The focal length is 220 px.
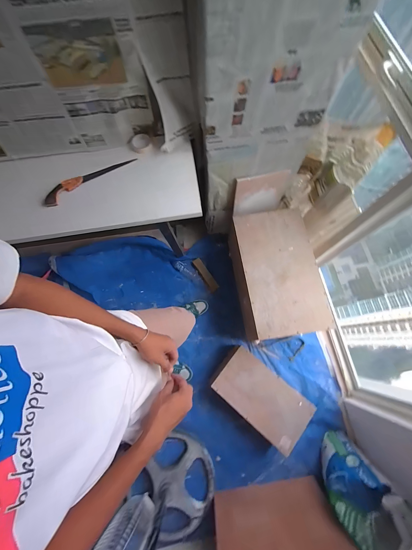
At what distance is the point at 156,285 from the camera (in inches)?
60.95

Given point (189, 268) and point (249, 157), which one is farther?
point (189, 268)

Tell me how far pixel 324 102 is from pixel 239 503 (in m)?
1.895

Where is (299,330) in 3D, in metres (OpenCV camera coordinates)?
(0.444, 0.265, 1.045)

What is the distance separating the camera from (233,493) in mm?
1212

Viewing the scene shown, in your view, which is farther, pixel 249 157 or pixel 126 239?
pixel 126 239

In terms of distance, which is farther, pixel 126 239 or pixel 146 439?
pixel 126 239

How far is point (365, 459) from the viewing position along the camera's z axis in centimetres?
103.3

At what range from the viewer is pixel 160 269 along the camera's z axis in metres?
1.556

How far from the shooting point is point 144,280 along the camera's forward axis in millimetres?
1546

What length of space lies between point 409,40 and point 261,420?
62.19 inches

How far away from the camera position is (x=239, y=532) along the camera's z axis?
3.445ft

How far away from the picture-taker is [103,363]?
373mm

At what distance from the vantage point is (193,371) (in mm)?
1380

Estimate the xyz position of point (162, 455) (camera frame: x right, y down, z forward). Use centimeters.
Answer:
(-24.2, 99.7, 121.7)

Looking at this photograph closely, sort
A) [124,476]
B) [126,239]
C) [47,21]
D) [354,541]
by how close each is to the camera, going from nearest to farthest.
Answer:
1. [124,476]
2. [47,21]
3. [354,541]
4. [126,239]

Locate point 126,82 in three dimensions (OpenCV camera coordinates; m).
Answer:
(-0.263, -0.637, 0.729)

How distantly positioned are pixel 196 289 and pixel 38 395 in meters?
1.297

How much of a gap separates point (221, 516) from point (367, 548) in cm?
65.7

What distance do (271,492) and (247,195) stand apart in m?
1.576

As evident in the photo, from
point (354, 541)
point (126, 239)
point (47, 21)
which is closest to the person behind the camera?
point (47, 21)

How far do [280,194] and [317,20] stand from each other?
72.0cm

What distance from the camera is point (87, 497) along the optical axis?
354mm
